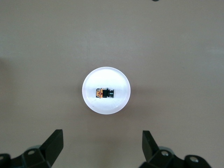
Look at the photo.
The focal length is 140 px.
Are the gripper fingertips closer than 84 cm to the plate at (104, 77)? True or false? True.
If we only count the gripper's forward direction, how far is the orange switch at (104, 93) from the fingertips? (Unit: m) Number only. 0.34
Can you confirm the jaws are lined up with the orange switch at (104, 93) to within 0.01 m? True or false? False.
